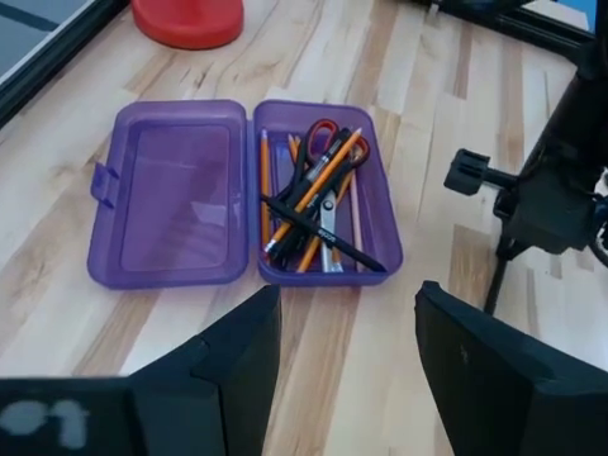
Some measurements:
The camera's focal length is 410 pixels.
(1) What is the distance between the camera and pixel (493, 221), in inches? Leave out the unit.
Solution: 19.0
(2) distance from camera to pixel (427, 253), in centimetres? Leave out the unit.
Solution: 44.1
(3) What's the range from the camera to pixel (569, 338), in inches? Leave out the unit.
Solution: 16.4
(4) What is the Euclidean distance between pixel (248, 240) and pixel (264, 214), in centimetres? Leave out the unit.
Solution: 3.1
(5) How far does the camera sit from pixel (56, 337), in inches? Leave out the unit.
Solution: 13.2
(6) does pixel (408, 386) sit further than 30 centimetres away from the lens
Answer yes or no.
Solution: Yes
